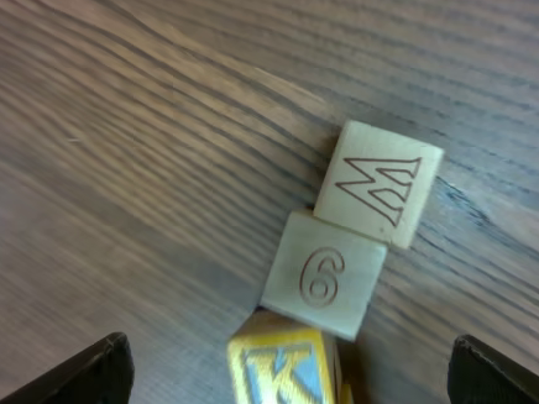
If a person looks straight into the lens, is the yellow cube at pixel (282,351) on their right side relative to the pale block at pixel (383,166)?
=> yes
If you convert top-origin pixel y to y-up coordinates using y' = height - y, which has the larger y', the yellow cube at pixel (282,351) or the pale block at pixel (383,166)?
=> the pale block
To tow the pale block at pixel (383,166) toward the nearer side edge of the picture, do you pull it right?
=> yes
